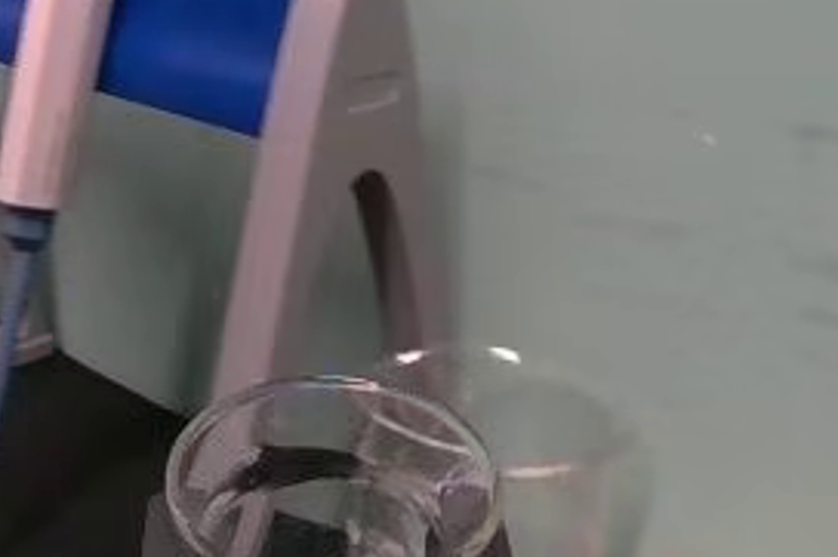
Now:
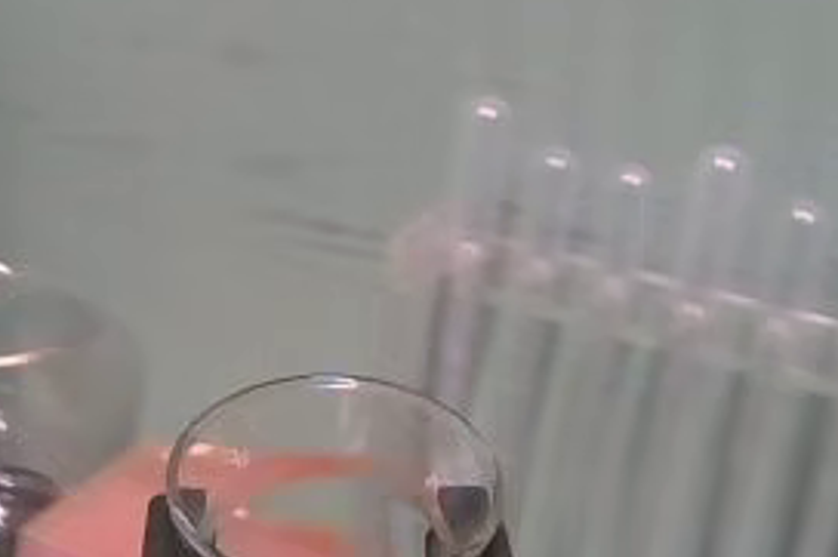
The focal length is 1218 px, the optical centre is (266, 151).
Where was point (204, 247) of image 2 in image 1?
[752, 357]
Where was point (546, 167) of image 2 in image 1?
out of view
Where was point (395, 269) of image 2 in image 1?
out of view
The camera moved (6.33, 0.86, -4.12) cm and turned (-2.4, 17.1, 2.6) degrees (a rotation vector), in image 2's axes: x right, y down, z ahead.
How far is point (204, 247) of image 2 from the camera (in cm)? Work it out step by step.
In image 1: (752, 357)
Lens distortion: small
Corrected for the turn = (752, 357) rotated by (2.4, -17.1, -2.6) degrees = (371, 280)
Parallax in x = 371 − 204 = 167 px
Pixels from centre = 371 − 266 = 105 px
Depth = (focal length × move right − pixels from centre × move ahead) ÷ parallax = (1218 × 6.33 − 105 × (-4.12)) ÷ 167 = (7709.94 − (-432.6)) ÷ 167 = 8142.54 ÷ 167 = 48.8 cm
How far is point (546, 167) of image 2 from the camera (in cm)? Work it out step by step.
In image 1: out of view, so can't triangulate
Depth ≈ 40.0 cm
